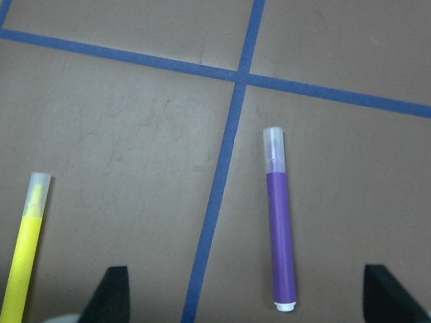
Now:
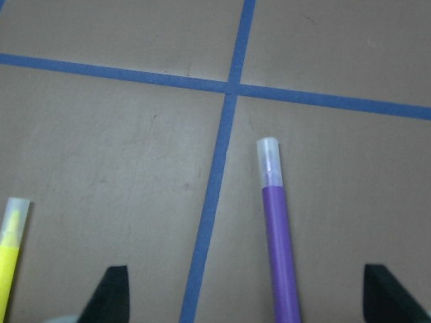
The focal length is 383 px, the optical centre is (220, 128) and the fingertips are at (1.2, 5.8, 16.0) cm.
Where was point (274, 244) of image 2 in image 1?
[275, 225]
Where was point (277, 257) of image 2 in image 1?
[278, 236]
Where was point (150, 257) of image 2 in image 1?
[162, 230]
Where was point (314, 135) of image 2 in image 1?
[316, 126]
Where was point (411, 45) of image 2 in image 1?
[412, 45]
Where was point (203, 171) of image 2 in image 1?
[213, 154]
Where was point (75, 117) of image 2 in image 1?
[92, 98]
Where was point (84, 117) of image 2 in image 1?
[101, 98]
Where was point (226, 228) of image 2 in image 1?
[232, 207]
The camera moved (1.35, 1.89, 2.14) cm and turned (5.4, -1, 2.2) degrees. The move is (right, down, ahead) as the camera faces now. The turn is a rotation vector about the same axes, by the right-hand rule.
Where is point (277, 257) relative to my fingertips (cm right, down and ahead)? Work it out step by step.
Match in image 1: (278, 236)
Lens distortion: small
Without the rotation = (278, 236) rotated by (-5.4, 1, -2.2) degrees = (292, 274)
Disparity in y = 274 - 257 = 17 px
Pixels from centre = 274 - 128 = 146 px
Depth = (focal length * move down - pixels from centre * move ahead) / disparity = (383 * 1.89 - 146 * 2.14) / 17 = (723.87 - 312.44) / 17 = 411.43 / 17 = 24.2 cm
Right of the camera = (x - centre x) * depth / focal length = (277 - 220) * 24.2 / 383 = 3.6 cm
Down from the camera = (y - centre y) * depth / focal length = (257 - 128) * 24.2 / 383 = 8.2 cm
From the fingertips = (right, down, depth) - fingertips = (3.6, 8.2, 24.2) - (1.2, 5.8, 16.0) = (2.4, 2.4, 8.2) cm
If I closed now, would that point be between the fingertips? no
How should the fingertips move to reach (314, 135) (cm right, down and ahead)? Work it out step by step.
Match in image 1: (316, 126)
Lens distortion: small
Without the rotation = (316, 126) rotated by (-5.4, 1, -2.2) degrees = (324, 158)
Disparity in y = 158 - 135 = 23 px
Pixels from centre = 158 - 128 = 30 px
Depth = (focal length * move down - pixels from centre * move ahead) / disparity = (383 * 1.89 - 30 * 2.14) / 23 = (723.87 - 64.2) / 23 = 659.67 / 23 = 28.7 cm
Right of the camera = (x - centre x) * depth / focal length = (314 - 220) * 28.7 / 383 = 7.0 cm
Down from the camera = (y - centre y) * depth / focal length = (135 - 128) * 28.7 / 383 = 0.5 cm
From the fingertips = (right, down, depth) - fingertips = (7.0, 0.5, 28.7) - (1.2, 5.8, 16.0) = (5.8, -5.3, 12.7) cm
If I closed now, would that point be between the fingertips? no
